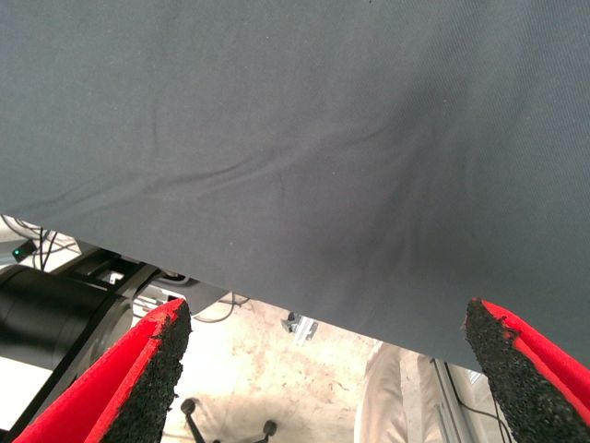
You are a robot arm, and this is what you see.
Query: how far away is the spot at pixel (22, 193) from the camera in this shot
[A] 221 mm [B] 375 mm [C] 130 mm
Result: A
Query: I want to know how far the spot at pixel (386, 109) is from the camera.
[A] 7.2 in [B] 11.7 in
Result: A
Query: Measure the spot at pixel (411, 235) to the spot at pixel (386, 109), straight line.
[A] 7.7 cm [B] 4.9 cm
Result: A
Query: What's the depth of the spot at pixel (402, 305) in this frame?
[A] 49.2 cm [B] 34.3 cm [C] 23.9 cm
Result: C
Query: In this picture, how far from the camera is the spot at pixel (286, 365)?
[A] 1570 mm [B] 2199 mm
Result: A
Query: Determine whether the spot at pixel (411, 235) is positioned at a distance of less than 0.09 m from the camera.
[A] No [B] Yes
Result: A
